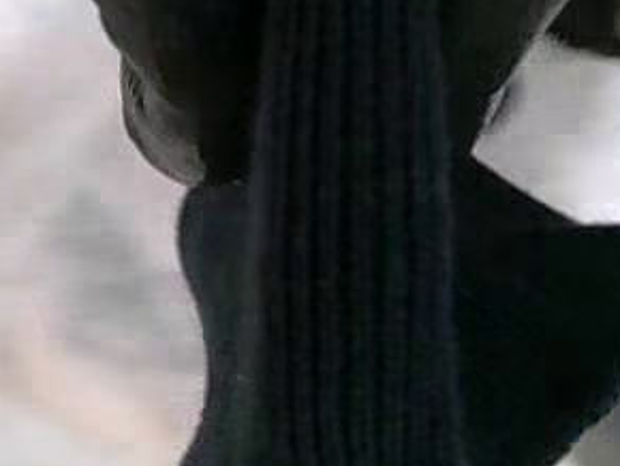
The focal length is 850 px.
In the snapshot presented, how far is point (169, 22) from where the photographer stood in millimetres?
64

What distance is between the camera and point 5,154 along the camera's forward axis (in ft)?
2.964

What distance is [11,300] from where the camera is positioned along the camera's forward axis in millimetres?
935

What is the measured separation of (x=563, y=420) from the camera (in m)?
0.074

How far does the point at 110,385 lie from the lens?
95.6cm

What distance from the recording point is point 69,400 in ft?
3.154

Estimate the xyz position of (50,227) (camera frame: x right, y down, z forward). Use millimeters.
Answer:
(-279, -6, 918)

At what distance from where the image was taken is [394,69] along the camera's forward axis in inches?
2.20

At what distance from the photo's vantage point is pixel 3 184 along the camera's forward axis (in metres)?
0.909

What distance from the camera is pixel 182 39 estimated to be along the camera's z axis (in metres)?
0.065

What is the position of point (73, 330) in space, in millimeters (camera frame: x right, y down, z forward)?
(-258, 106, 941)

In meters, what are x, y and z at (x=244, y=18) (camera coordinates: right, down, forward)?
(-0.005, -0.016, 0.064)
